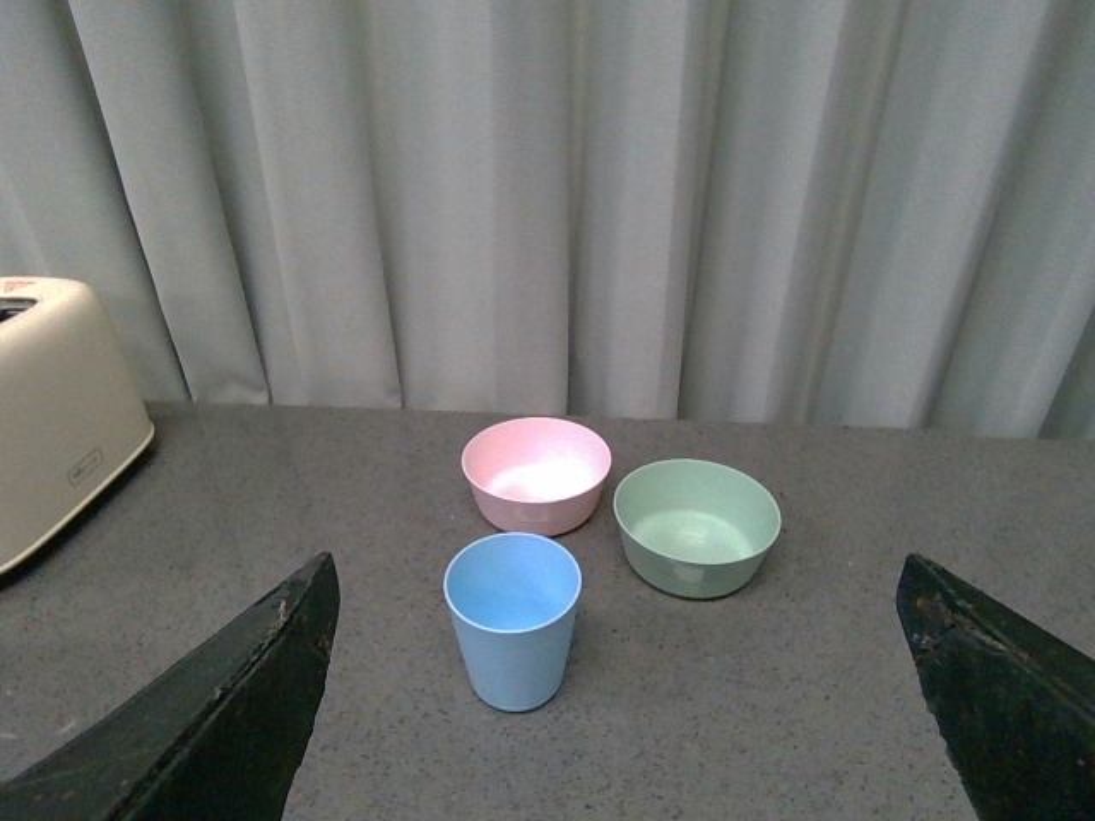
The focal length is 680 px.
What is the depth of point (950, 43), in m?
0.537
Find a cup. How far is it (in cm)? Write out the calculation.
Pixel: (510, 582)
Edges: (489, 704), (521, 534)
Apparent size = sqrt((521 - 489)^2 + (704 - 534)^2) = 173 px
Real size: about 10.0 cm
Depth = focal length * real size / apparent size = 680 * 10.0 / 173 = 39.3 cm
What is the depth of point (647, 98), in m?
0.546
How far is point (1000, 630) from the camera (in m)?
0.080
